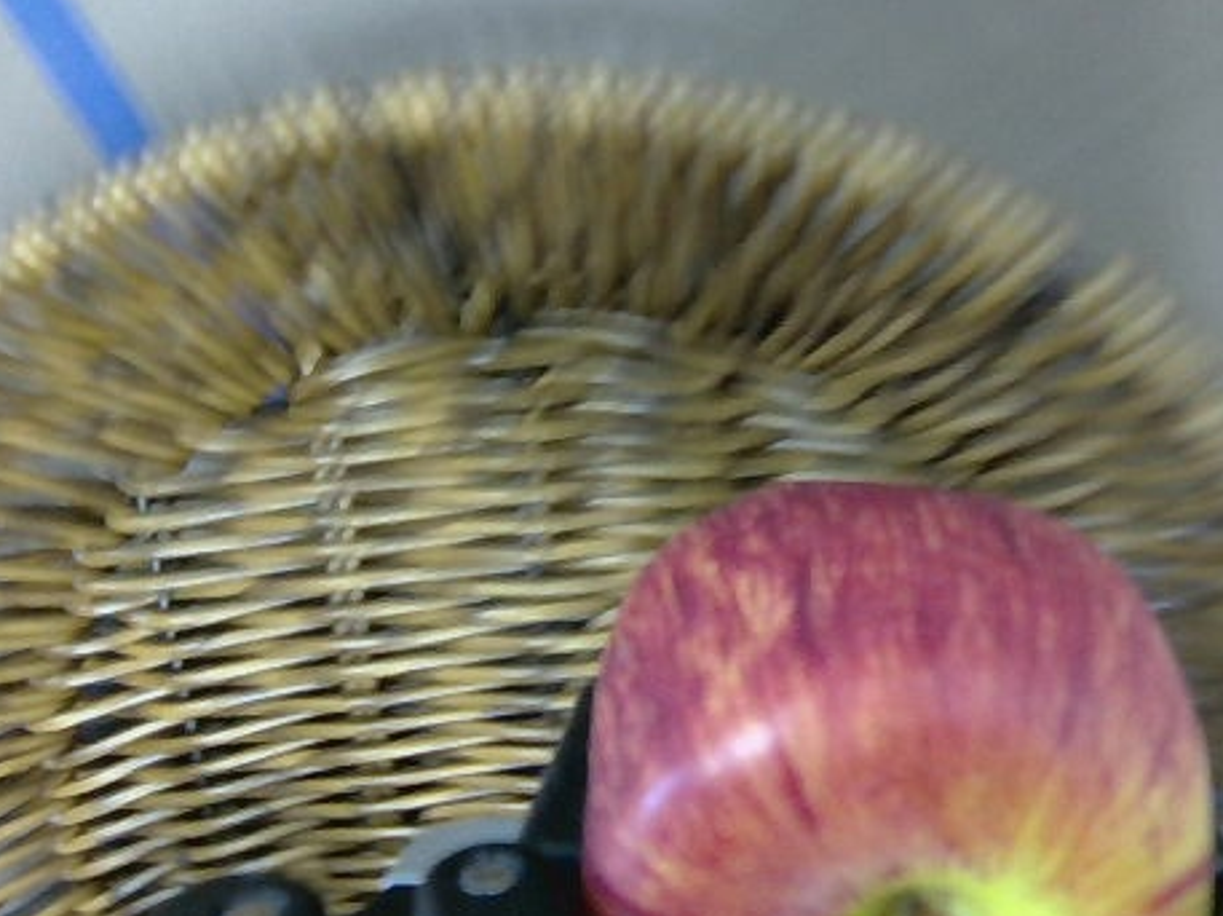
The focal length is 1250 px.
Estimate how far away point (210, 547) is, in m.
0.221
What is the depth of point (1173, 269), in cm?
21.2
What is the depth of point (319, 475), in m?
0.218
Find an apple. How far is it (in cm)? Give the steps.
Location: (903, 753)
Edge pixels: (592, 739), (1202, 739)
Size in the image = 1202 - 592 = 610 px
Actual size: about 5.5 cm
Distance = focal length * actual size / size in the image = 1250 * 5.5 / 610 = 11.3 cm
